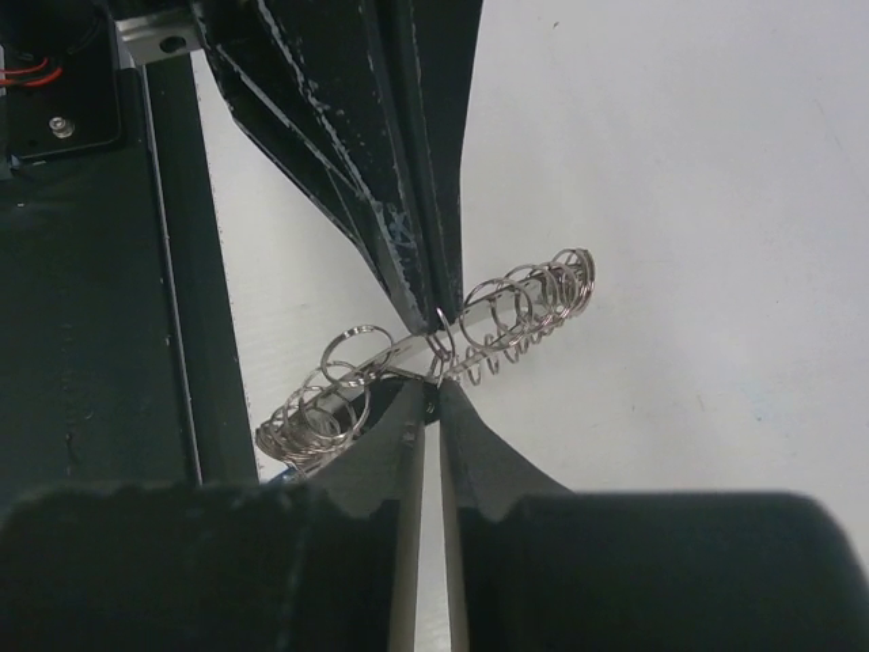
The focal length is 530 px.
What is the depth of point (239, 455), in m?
0.302
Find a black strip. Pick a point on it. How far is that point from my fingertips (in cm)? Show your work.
Where the fingertips would meet: at (431, 396), depth ≈ 14.9 cm
Black strip: at (219, 406), depth ≈ 31.0 cm
Ahead = object depth − fingertip depth = 31.0 − 14.9 = 16.1 cm
Right of the fingertips ≈ -12.6 cm
Down from the fingertips ≈ 2.6 cm
Straight-line distance = √(ahead² + right² + down²) = √(16.1² + (-12.6)² + 2.6²) = 20.6 cm
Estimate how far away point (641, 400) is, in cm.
32.2
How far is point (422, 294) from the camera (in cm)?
12.5
